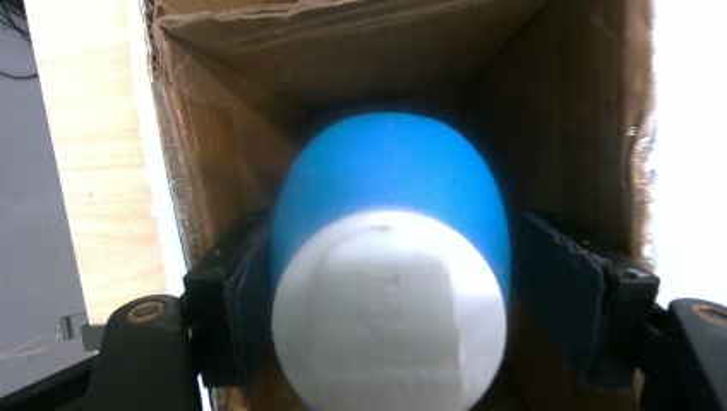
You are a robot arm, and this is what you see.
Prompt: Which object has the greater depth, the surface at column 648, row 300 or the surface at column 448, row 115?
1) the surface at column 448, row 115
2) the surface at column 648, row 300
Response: 1

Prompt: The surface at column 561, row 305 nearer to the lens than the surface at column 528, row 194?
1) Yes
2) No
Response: 1

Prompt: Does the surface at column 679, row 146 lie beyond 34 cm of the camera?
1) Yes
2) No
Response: 2

